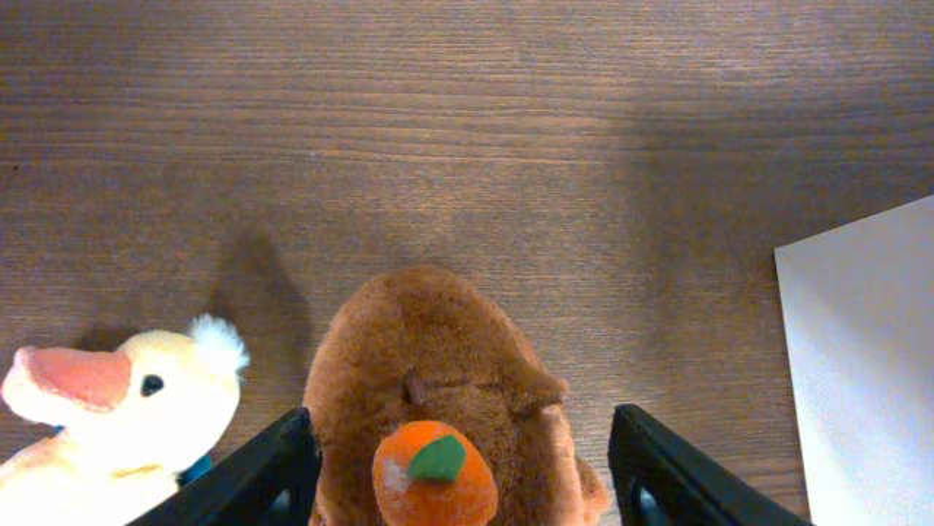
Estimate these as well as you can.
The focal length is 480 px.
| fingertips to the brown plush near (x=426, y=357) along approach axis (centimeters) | 2.6 |
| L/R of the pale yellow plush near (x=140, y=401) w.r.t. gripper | left |
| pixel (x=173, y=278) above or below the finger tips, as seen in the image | above |
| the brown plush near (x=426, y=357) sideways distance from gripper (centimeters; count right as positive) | -0.9 |
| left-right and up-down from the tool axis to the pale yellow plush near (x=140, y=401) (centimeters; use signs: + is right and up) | -10.9, -3.8 |
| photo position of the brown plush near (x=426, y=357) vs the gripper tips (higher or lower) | higher |
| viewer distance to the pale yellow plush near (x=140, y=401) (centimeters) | 15.7 |
